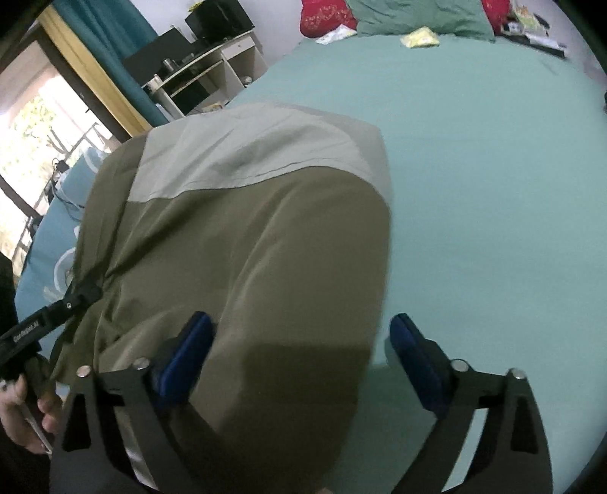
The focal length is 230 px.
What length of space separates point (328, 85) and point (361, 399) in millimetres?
500

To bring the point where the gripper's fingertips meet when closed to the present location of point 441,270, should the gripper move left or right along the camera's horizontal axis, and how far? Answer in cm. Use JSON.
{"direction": "right", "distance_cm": 9.3}

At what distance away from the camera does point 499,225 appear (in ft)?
0.426

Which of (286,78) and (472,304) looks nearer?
(472,304)

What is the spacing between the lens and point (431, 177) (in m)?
0.177

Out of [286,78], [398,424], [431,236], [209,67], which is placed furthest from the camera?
[209,67]

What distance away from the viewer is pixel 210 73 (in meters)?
1.205

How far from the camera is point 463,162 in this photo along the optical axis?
6.72 inches

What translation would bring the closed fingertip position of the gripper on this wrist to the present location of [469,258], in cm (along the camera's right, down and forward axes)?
(11.5, -3.2, 0.2)

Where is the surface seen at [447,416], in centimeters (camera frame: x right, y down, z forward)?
(4.0, 4.5, 4.2)

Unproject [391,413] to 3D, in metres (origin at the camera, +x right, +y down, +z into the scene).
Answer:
(0.052, 0.095, 0.105)

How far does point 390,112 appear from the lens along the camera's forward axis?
0.252m

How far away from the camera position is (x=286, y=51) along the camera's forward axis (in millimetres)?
1296

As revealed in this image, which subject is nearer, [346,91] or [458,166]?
[458,166]

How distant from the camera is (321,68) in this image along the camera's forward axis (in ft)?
1.545

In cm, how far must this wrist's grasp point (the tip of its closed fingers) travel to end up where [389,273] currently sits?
6.7

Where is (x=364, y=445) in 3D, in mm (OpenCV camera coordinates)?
(37, 116, 100)

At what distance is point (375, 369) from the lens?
0.125m

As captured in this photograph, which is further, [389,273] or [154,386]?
[389,273]

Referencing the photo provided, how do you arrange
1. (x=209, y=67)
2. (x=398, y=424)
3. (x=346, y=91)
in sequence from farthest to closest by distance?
(x=209, y=67) > (x=346, y=91) > (x=398, y=424)

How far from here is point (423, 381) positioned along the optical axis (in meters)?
0.069

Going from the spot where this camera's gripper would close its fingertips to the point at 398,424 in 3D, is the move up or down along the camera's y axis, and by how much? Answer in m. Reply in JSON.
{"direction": "down", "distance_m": 0.064}

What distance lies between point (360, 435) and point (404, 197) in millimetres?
180

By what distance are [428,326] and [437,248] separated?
2.21 inches

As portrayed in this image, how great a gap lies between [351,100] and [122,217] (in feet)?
1.146

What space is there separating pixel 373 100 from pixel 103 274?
0.405 m

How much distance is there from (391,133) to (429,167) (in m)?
0.074
